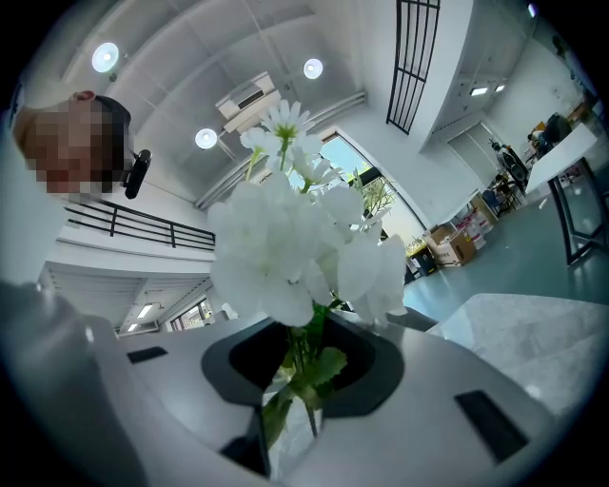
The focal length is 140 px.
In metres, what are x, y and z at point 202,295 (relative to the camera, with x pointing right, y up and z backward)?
(-3.215, -1.754, -3.819)

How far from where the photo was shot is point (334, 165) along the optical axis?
3770 mm

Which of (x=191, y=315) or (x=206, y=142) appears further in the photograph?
(x=191, y=315)

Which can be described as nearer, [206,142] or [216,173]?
[206,142]

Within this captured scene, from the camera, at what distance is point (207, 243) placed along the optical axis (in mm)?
3648

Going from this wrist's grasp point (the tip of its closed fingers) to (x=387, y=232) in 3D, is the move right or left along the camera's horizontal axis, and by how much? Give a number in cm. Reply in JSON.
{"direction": "right", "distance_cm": 194.1}

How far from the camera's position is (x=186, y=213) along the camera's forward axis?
3455 millimetres

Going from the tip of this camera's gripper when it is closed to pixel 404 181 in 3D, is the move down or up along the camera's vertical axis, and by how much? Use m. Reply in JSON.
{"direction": "up", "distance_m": 1.443}

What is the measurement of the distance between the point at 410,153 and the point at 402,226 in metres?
1.991

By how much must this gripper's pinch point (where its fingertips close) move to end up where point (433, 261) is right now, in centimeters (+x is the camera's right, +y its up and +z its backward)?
(268.4, -38.9, -227.0)

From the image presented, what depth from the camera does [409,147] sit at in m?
2.916

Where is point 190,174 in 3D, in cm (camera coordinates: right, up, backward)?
(-378.2, 218.2, -382.3)

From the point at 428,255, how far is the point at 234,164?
234.73 inches

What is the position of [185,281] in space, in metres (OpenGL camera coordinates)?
(-3.246, -1.126, -3.185)

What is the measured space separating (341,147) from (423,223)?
3.096 m

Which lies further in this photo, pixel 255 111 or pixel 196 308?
pixel 196 308

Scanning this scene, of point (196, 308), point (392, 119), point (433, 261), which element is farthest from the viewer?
point (196, 308)

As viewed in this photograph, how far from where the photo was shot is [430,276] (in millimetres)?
2260

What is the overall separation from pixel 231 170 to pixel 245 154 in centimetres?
78.4

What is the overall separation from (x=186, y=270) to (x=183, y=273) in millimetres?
104

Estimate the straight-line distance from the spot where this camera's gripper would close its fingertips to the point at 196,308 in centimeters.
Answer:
593.4

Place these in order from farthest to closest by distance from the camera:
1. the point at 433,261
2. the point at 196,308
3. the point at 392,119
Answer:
the point at 196,308, the point at 392,119, the point at 433,261

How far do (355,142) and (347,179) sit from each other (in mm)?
1109

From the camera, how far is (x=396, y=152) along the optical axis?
3012 millimetres

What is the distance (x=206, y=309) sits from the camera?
12.654 feet

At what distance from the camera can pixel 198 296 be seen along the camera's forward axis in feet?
12.497

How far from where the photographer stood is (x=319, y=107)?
12.128 ft
